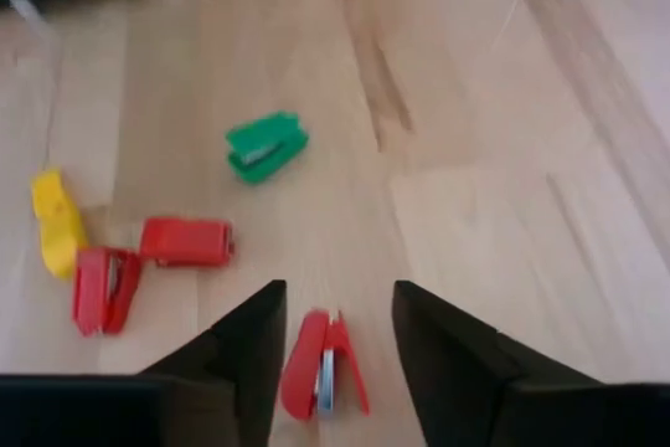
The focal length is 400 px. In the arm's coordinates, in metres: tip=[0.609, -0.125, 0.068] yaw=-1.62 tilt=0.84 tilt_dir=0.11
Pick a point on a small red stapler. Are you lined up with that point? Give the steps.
Small red stapler: at (323, 365)
Going straight down, the gripper lands at: (350, 335)
Offset right in the picture ≈ -0.010 m
Offset up in the picture ≈ -0.011 m
Picture right, in the arm's axes = (cos(yaw), sin(yaw)) = (cos(-1.62), sin(-1.62)) = (-0.049, -0.999)
Picture up, in the arm's axes = (-sin(yaw), cos(yaw)) = (0.999, -0.049)
Move = offset right * picture right + offset up * picture up = -0.010 * (-0.049, -0.999) + (-0.011) * (0.999, -0.049) = (-0.010, 0.011) m
Target = tip + move = (0.609, -0.125) + (-0.010, 0.011) = (0.599, -0.114) m
Length of the move = sqrt((-0.010)^2 + 0.011^2) = 0.015 m
Lined up (within 0.02 m)? 0.015 < 0.02, so yes
